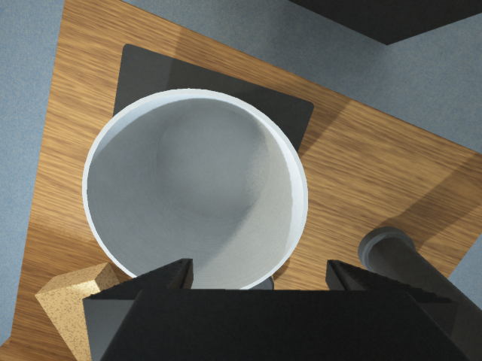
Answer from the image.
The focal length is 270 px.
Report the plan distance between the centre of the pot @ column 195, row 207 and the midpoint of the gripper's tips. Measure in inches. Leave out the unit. 2.4
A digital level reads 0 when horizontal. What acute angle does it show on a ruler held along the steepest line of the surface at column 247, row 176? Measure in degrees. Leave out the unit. 0
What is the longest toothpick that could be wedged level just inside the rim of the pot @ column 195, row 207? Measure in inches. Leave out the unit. 8.5
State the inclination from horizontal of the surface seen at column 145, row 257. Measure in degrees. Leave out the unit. 89
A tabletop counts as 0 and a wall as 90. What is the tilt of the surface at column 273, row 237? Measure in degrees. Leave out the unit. 88
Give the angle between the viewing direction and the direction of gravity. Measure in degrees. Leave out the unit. 18
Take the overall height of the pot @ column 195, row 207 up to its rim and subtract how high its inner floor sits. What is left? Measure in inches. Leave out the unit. 6.5
